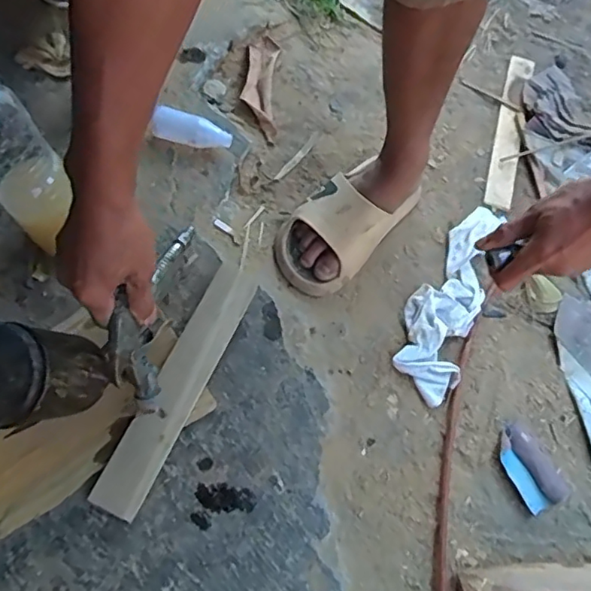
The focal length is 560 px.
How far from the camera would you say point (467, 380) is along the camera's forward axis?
27.82 inches

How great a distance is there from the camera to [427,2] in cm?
51.1

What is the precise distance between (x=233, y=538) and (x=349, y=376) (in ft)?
0.749

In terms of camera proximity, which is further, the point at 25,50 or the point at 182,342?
the point at 25,50

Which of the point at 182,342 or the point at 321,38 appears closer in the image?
the point at 182,342

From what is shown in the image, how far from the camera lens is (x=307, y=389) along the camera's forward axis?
0.626 m

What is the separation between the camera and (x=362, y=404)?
2.201 feet

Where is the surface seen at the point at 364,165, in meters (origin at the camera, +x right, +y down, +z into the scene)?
(0.100, -0.189, 0.810)

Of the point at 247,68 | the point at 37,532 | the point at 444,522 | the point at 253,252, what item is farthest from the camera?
the point at 247,68

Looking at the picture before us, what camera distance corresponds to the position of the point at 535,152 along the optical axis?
2.852 feet

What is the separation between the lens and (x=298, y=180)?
31.29 inches

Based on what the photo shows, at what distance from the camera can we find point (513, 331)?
753 millimetres

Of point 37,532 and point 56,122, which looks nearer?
point 37,532

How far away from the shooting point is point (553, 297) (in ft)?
2.536

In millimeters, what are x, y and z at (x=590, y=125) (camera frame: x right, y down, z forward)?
(479, -275, 907)

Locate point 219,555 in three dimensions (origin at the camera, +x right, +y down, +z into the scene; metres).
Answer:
(-0.074, 0.255, 0.548)

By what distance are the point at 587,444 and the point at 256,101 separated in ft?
2.107

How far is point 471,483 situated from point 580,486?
13.8cm

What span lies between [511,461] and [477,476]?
45mm

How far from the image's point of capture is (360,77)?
2.962ft

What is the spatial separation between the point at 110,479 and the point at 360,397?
0.963 feet

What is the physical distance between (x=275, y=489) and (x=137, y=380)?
0.182 m

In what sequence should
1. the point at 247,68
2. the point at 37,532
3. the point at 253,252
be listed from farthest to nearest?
the point at 247,68 > the point at 253,252 > the point at 37,532
